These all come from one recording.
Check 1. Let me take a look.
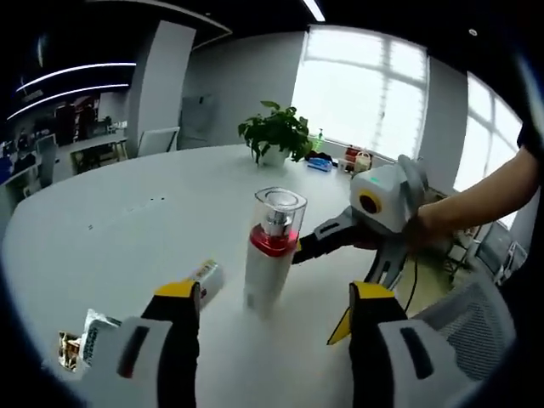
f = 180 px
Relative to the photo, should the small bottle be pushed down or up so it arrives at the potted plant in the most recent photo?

Up.

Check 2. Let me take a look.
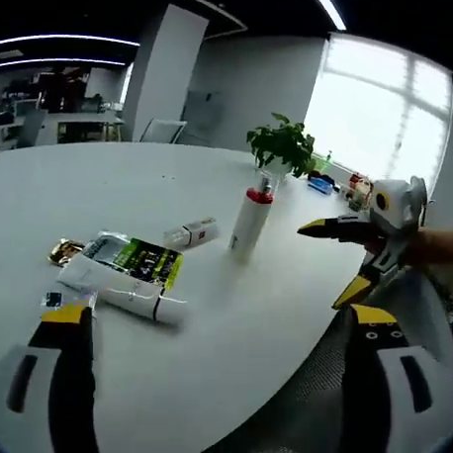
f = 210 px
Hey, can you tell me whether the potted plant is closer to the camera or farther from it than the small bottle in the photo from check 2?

Farther.

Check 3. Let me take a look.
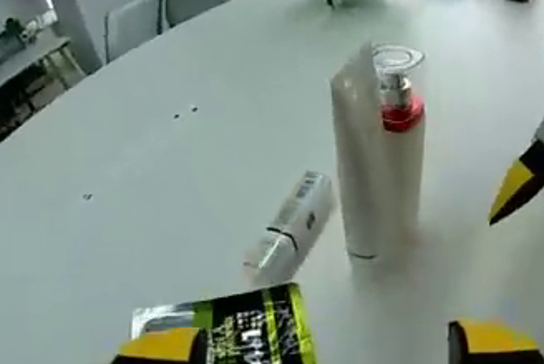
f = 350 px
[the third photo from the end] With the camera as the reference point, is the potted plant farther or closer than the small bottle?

Farther.

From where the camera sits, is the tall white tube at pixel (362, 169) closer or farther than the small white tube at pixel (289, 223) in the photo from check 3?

Closer.

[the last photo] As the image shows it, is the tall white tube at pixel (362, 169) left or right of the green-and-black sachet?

Right.

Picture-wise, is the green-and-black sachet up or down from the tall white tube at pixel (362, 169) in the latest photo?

Down.

